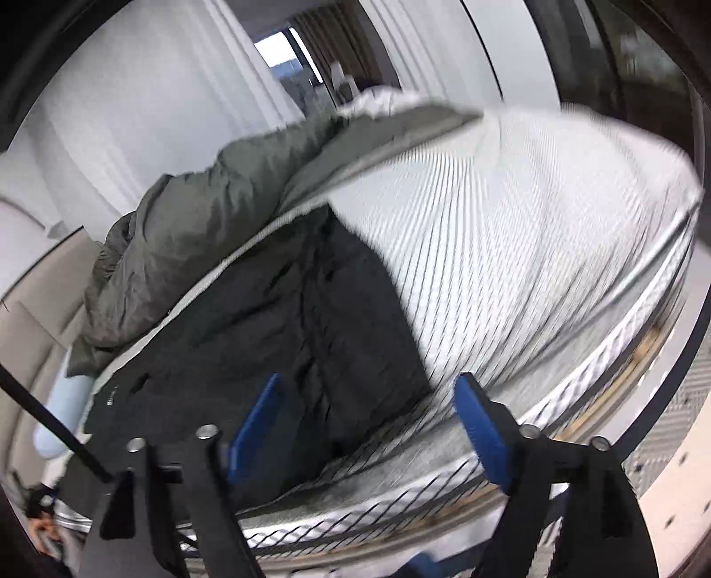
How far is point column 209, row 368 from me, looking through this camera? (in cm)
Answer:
The camera is 24.2cm from point column 209, row 368.
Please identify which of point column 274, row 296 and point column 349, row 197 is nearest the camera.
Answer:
Point column 274, row 296, it seems.
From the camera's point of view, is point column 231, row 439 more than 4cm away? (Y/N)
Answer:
Y
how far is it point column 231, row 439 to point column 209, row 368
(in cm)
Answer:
Straight line: 21.2cm.
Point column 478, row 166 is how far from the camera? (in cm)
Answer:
About 34.0cm from the camera.
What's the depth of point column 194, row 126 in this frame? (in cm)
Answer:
It's 139.9cm away.
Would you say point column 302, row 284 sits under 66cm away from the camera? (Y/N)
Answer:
Y
